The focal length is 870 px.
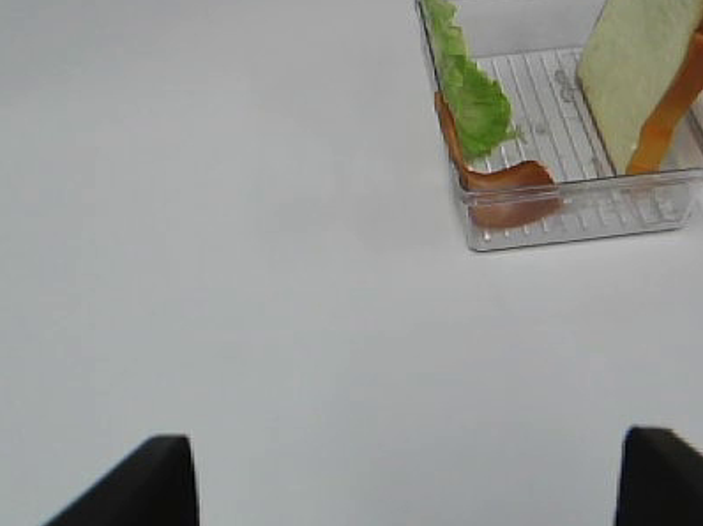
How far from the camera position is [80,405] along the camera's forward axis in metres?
0.428

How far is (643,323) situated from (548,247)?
0.068m

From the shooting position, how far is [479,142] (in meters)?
0.521

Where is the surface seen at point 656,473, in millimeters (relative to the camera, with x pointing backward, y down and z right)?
(-102, 25, 36)

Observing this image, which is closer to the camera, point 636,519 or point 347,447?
point 636,519

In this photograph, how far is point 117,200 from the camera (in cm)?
51.9

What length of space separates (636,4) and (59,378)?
36.4 cm

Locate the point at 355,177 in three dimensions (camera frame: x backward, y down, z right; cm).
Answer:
(-51.8, -5.1, 0.3)

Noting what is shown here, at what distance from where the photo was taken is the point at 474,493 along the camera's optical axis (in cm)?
38.1

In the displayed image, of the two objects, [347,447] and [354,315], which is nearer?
[347,447]

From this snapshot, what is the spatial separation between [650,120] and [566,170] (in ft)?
0.206

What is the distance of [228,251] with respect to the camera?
1.595 ft

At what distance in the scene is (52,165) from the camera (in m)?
0.543

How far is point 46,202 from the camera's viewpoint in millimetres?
522

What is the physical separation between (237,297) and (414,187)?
4.85 inches

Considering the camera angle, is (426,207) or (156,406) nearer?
(156,406)

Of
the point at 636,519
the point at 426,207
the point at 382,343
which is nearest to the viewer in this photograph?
the point at 636,519

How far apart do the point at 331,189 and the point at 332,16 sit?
0.176 m

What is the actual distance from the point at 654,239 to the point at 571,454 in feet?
0.473

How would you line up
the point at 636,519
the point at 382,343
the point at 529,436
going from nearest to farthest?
the point at 636,519 → the point at 529,436 → the point at 382,343

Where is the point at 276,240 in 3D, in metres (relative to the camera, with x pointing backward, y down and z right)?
(-0.489, -0.012, -0.042)

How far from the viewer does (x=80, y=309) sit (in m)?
0.467

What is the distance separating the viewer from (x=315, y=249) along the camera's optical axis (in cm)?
48.2
